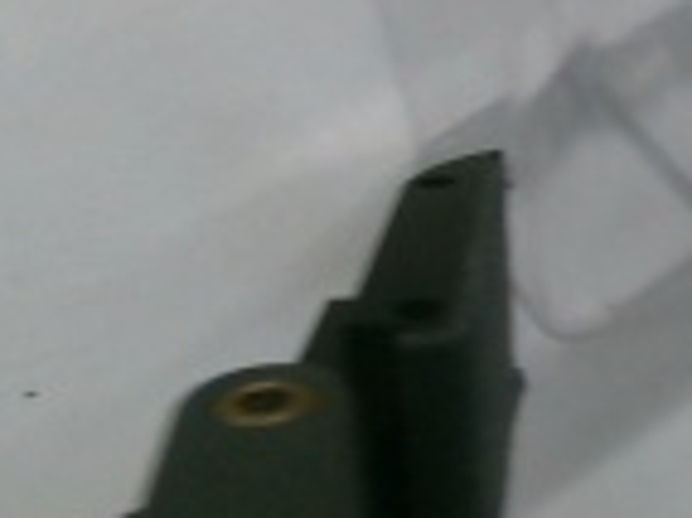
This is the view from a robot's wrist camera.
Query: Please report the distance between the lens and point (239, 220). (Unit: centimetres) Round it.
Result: About 23 centimetres.
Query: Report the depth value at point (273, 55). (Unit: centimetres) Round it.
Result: It's about 25 centimetres away.
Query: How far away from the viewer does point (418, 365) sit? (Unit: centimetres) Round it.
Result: Around 8 centimetres.
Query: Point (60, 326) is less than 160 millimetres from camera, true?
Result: No
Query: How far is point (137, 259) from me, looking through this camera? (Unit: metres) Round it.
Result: 0.23 metres or so.
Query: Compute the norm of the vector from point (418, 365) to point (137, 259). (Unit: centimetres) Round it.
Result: 15 centimetres
